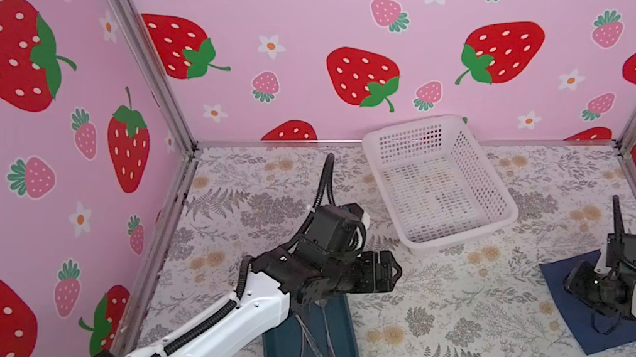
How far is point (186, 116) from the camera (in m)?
1.210
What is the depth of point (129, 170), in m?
1.005
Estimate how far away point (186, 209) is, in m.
1.109
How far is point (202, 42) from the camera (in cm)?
105.6
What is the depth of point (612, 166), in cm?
120.1
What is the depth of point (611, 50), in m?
1.071
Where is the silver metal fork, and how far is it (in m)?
(307, 341), 0.891 m
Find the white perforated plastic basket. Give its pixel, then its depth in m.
(438, 188), 1.138 m
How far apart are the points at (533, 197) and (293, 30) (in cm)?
69.4
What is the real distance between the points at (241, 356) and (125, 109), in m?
0.580
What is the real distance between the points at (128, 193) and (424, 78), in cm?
72.8
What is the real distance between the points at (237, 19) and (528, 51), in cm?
66.6
